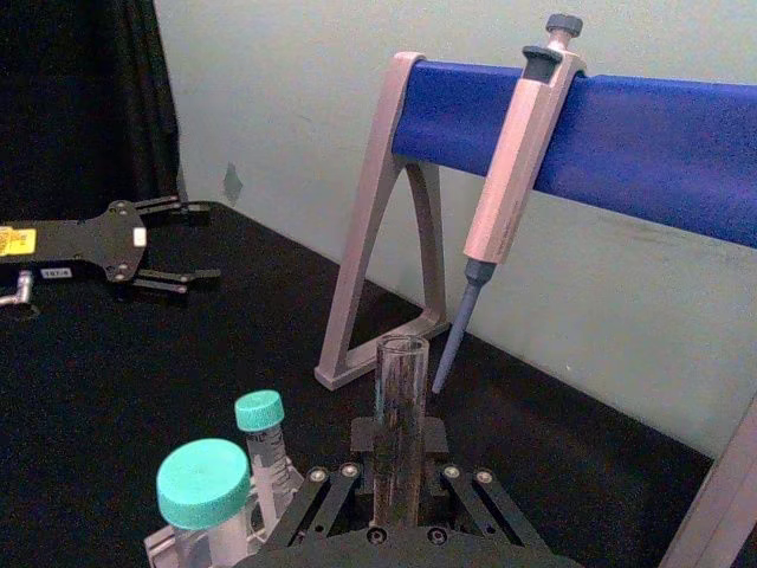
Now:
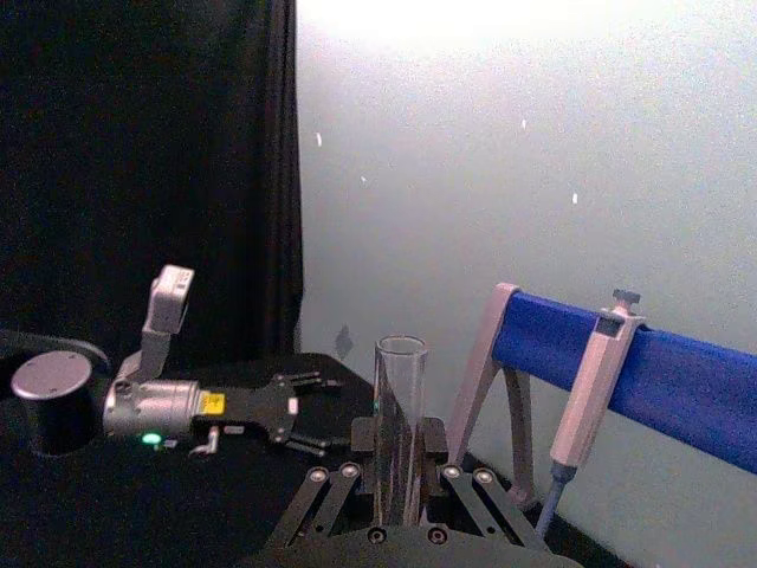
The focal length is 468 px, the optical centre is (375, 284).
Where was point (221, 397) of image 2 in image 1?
[31, 232]
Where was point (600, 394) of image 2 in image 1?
[525, 169]
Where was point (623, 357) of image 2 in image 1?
[557, 114]
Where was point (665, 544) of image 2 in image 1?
[580, 346]
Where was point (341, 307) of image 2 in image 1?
[223, 142]
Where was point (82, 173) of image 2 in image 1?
out of view
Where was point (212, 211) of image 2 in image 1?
[25, 19]
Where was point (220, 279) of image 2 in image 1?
[64, 120]
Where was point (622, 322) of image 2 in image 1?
[559, 60]
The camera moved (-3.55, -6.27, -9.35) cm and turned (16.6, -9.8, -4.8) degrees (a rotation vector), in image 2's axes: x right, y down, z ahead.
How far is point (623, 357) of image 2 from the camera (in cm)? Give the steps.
Same point in image 1: (557, 114)
Lens distortion: small
With the camera's turn undone = (557, 114) rotated by (-16.6, 9.8, 4.8) degrees = (652, 268)
Disparity in y = 268 - 357 = -89 px
Pixels from centre = 268 - 284 = -16 px
Depth = (focal length × move down - pixels from centre × move ahead) / disparity = (468 × (-6.27) - (-16) × (-9.35)) / (-89) = (-2934.36 - 149.6) / (-89) = -3083.96 / (-89) = 34.7 cm
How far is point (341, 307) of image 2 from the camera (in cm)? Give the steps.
Same point in image 1: (223, 142)
Lens distortion: small
With the camera's turn undone = (223, 142) rotated by (-16.6, 9.8, 4.8) degrees = (319, 276)
Disparity in y = 276 - 307 = -31 px
Pixels from centre = 276 - 284 = -8 px
Depth = (focal length × move down - pixels from centre × move ahead) / disparity = (468 × (-6.27) - (-8) × (-9.35)) / (-31) = (-2934.36 - 74.8) / (-31) = -3009.16 / (-31) = 97.1 cm
